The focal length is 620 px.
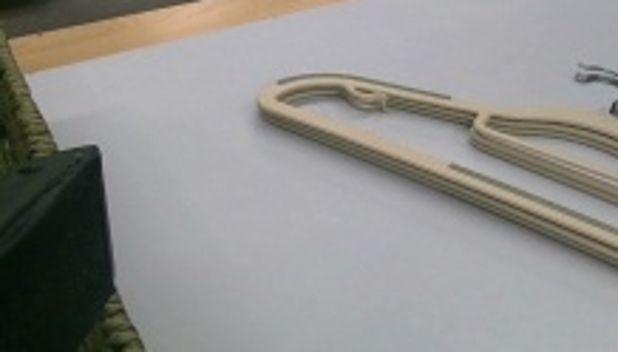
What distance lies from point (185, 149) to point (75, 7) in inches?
64.43

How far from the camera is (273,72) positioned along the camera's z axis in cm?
45.9

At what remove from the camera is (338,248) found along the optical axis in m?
0.329

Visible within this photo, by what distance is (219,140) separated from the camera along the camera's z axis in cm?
39.2

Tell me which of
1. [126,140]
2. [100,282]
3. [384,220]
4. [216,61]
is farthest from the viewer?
[216,61]

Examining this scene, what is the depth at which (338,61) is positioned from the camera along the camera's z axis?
477mm

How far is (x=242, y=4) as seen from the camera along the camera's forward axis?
0.586m

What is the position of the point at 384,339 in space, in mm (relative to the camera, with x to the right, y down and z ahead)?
(35, 75, 288)

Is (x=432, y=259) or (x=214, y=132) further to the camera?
(x=214, y=132)

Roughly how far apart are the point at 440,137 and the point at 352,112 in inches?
2.47

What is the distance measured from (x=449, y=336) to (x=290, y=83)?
0.703 feet

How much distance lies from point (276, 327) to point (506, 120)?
22.6 centimetres

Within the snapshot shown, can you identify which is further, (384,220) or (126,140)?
(126,140)

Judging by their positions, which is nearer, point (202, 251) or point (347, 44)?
point (202, 251)

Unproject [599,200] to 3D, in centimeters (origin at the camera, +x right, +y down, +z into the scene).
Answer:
(17.8, 1.4, 37.1)

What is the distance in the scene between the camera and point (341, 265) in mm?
320

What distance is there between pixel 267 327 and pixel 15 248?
0.228 m

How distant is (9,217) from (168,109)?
0.352 meters

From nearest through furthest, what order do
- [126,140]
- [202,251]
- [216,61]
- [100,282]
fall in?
[100,282] < [202,251] < [126,140] < [216,61]

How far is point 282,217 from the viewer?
344 mm

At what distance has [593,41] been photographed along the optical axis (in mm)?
528

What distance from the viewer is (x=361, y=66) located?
47.1 cm

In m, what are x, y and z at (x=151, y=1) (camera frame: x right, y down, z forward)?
(-0.484, -0.539, 1.879)
